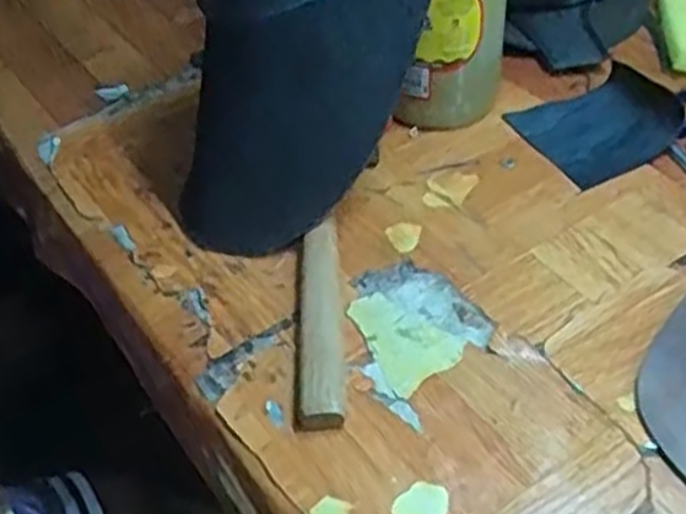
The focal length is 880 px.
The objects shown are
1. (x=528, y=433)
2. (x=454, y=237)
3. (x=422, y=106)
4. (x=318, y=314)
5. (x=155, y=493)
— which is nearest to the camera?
(x=528, y=433)

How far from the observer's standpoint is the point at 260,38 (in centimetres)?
51.3

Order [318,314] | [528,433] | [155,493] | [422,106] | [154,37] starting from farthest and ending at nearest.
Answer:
[155,493], [154,37], [422,106], [318,314], [528,433]

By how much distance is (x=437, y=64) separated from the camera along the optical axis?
62.5cm

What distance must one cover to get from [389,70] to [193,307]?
0.190 m

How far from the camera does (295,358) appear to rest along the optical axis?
0.498 meters

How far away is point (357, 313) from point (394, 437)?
0.291ft

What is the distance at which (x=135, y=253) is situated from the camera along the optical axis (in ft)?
1.898

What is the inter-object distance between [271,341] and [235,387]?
3.8 centimetres

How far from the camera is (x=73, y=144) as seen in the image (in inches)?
26.77

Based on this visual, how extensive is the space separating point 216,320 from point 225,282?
33 millimetres

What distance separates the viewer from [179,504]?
122.5 centimetres

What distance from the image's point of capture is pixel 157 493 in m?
1.209

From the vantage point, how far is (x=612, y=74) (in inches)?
26.85

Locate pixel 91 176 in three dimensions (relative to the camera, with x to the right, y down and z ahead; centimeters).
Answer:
(-18.7, -6.0, 65.4)

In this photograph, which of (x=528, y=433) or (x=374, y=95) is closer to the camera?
(x=528, y=433)

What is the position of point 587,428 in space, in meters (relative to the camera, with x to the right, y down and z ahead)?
(0.127, 0.089, 0.460)

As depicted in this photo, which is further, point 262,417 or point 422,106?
point 422,106

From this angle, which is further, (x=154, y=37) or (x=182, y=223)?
(x=154, y=37)

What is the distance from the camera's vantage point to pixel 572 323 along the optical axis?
510mm

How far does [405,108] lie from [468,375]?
233 millimetres

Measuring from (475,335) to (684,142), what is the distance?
0.237 meters

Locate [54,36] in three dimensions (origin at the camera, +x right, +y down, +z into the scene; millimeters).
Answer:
(-291, -223, 882)
